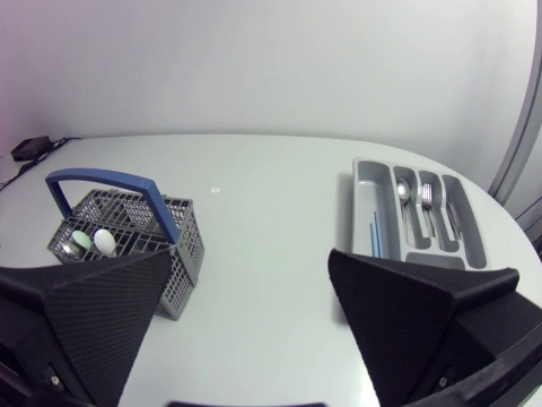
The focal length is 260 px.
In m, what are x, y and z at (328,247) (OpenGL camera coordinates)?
(0.102, -0.078, -0.447)

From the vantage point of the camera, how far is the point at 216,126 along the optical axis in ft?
2.510

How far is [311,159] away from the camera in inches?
25.65

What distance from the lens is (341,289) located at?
0.107 metres

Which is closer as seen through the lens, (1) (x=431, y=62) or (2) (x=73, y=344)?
(2) (x=73, y=344)

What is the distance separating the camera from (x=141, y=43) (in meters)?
0.575

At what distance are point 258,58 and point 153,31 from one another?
32.0 centimetres

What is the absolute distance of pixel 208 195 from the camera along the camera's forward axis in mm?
556

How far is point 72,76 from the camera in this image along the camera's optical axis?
25.13 inches

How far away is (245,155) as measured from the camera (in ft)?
2.211

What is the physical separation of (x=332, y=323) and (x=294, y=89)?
583 millimetres

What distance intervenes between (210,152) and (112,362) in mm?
670

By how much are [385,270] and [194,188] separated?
547 millimetres

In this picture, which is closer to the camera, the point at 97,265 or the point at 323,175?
the point at 97,265

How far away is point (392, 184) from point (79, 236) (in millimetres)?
557

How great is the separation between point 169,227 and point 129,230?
0.080m

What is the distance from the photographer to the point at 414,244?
43.6 cm

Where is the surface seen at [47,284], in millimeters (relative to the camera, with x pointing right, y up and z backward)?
(-53, -21, -42)

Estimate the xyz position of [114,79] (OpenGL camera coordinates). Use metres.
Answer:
(-0.510, 0.405, -0.659)

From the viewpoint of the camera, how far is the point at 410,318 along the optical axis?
0.062 metres

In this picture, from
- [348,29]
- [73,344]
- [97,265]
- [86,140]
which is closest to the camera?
[73,344]

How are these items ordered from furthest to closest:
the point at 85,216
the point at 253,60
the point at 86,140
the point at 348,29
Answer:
the point at 86,140, the point at 253,60, the point at 348,29, the point at 85,216
